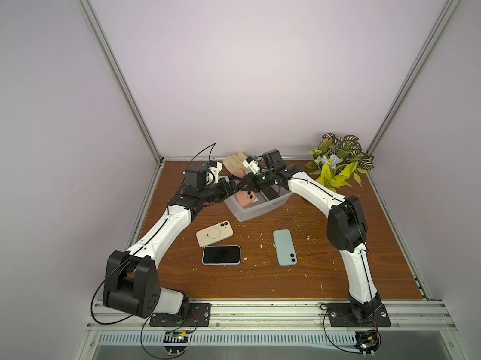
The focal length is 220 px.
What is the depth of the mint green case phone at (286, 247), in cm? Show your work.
True size ~ 14.8 cm
Edges: (282, 229), (289, 265)
Apparent size = sqrt((289 - 282)**2 + (265 - 229)**2) = 37 px
Depth = focal length * true size / apparent size = 220 * 14.8 / 37 = 88.0 cm
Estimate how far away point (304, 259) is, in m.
0.874
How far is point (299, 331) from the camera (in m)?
0.724
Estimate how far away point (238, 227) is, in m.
0.973
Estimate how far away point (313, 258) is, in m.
0.880
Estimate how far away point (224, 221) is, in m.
0.974
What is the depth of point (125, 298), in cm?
43.2
